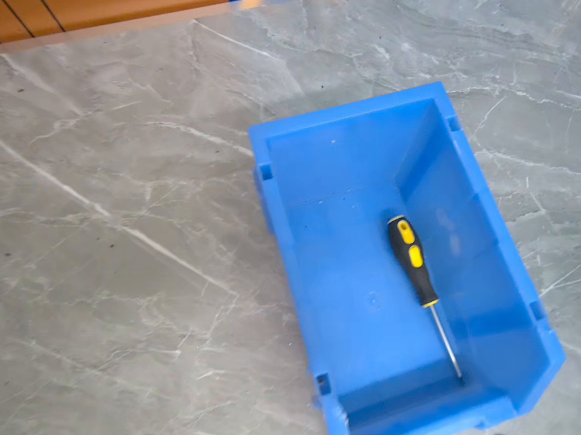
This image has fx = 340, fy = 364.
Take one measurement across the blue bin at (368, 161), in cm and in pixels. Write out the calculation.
True size ≈ 23.8 cm
Edges: (360, 101), (456, 432)
Size in pixels = √((456 − 360)² + (432 − 101)²) = 345 px
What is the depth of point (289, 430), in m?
0.29
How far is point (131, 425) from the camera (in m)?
0.29
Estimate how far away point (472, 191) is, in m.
0.24
